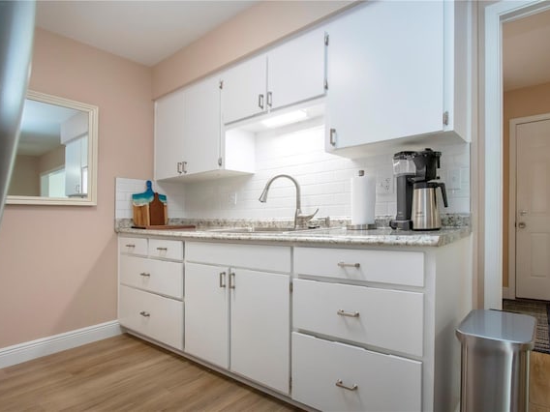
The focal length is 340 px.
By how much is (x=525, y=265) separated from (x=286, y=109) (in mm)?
3618

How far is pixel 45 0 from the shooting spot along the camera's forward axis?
2308mm

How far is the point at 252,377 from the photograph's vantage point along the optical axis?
1.87m

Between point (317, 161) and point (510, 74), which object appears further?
point (510, 74)

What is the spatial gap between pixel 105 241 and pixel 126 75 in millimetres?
1507

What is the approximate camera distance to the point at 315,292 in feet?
5.30

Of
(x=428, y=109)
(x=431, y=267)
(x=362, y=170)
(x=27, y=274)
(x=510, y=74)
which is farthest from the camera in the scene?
(x=510, y=74)

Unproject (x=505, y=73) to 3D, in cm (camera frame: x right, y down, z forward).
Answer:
(257, -147, 371)

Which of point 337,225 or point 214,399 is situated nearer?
point 214,399

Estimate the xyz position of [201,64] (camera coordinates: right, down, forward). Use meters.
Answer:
(-0.60, -1.16, 2.78)

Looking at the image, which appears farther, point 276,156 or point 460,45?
point 276,156

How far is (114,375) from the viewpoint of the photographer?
2.17 m

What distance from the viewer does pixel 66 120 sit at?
107 inches

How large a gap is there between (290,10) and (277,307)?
1.82m

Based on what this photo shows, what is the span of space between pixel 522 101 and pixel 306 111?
3290mm

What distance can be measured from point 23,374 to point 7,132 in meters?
2.77

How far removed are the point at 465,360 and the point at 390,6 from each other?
1730 millimetres

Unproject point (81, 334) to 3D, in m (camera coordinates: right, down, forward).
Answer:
(-1.53, 1.02, 2.73)

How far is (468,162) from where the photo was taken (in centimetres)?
184

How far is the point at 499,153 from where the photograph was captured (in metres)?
1.79

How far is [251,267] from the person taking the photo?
1882mm

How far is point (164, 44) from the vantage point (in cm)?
289

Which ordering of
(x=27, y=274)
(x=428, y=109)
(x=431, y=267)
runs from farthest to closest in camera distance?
(x=27, y=274), (x=428, y=109), (x=431, y=267)
